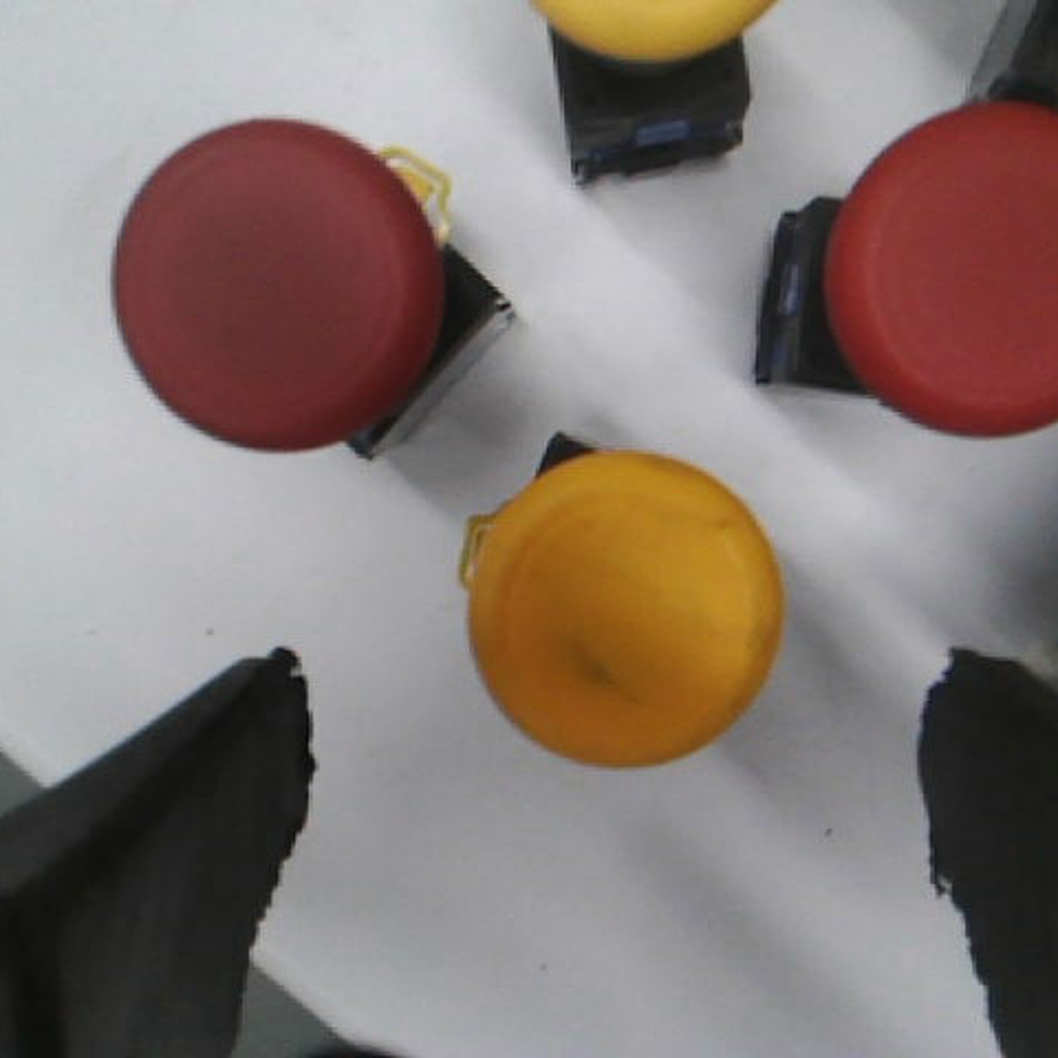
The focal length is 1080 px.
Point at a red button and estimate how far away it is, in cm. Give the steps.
Pixel: (278, 263)
Edges: (278, 120), (278, 448)
Size in pixels = 448 - 120 = 328 px
Real size: about 3.8 cm
Distance = focal length * real size / size in pixels = 1080 * 3.8 / 328 = 12.5 cm
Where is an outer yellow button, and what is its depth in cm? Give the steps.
Pixel: (627, 578)
Edges: (470, 608), (781, 608)
Size in pixels = 781 - 470 = 311 px
Real size: about 3.8 cm
Distance = focal length * real size / size in pixels = 1080 * 3.8 / 311 = 13.2 cm
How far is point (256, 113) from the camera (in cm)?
19.8
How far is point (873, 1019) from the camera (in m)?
0.209
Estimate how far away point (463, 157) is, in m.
0.198
